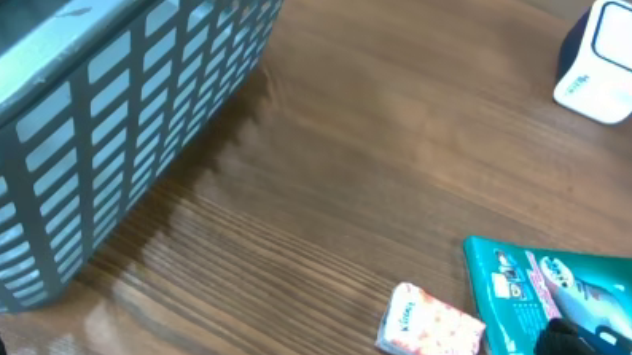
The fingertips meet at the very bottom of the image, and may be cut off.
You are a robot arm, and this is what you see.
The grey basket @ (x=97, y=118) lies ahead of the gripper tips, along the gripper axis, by 136 mm.
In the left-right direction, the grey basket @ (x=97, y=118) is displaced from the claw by 74 mm to the left.
